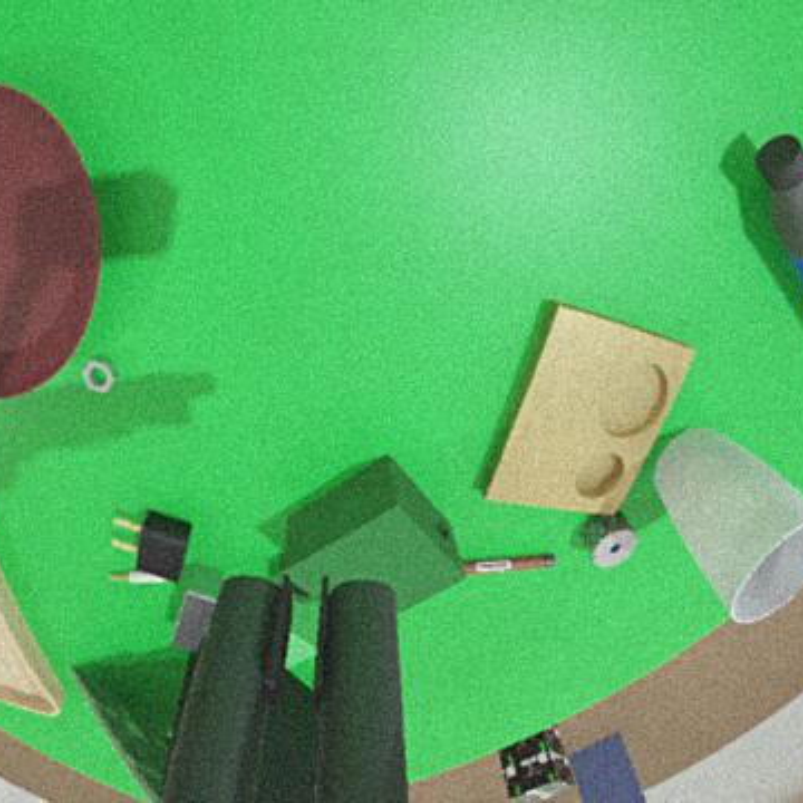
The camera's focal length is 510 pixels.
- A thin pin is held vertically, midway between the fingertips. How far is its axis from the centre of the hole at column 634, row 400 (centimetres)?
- 16.8 cm
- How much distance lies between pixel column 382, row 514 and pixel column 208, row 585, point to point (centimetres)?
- 13.3 cm
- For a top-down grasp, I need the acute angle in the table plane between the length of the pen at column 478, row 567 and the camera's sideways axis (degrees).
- 3 degrees
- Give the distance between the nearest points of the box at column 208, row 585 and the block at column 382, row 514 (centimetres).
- 6.4 cm
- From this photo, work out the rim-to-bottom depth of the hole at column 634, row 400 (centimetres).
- 0.6 cm
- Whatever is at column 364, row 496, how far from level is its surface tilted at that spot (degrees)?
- 90 degrees
